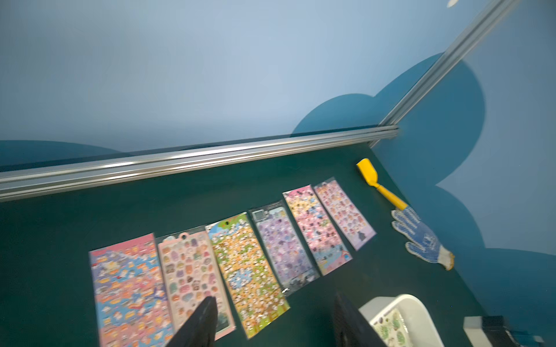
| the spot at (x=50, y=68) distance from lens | 24.4 centimetres. |
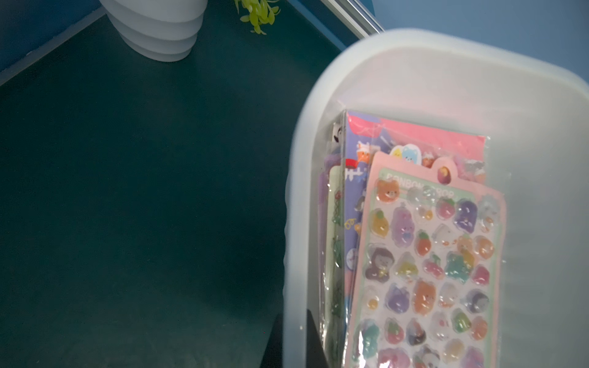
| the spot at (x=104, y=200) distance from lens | 21.0 centimetres. |
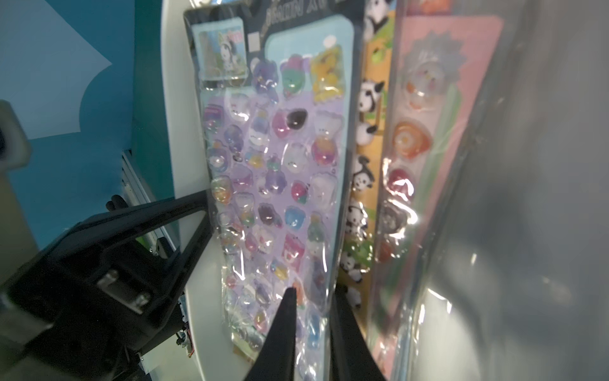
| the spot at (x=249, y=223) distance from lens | 11.9 centimetres. |
